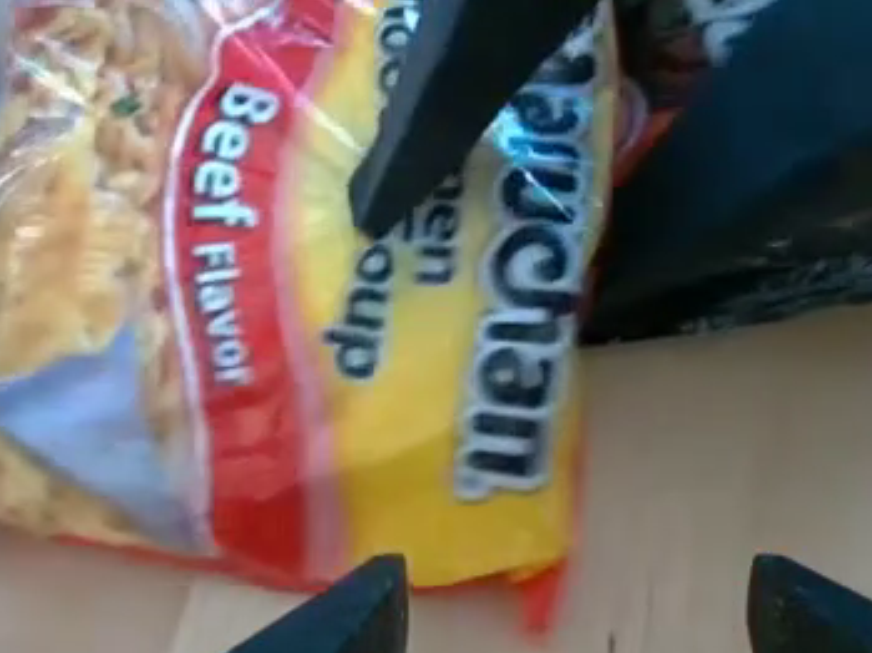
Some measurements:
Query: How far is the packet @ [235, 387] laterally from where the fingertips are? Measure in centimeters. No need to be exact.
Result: Probably 5 centimeters left.
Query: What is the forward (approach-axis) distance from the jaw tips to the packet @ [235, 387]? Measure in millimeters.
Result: About 23 millimeters along the axis.
